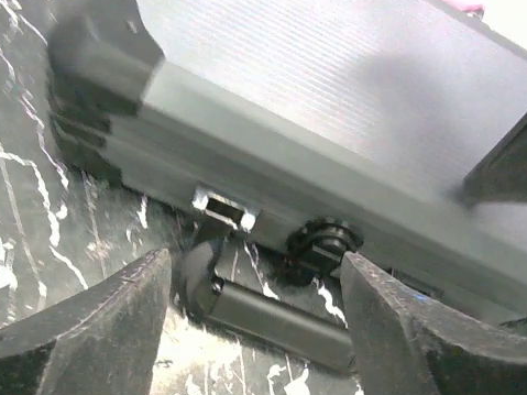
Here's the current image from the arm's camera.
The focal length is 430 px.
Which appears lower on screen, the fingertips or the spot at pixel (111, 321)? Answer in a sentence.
The spot at pixel (111, 321) is lower in the 2D image.
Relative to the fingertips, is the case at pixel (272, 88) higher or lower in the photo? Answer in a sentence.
The case at pixel (272, 88) is higher in the photo.
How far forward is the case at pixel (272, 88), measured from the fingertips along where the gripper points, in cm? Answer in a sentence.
Projected onto the approach axis, the distance from the fingertips to the case at pixel (272, 88) comes to 9.6 cm.
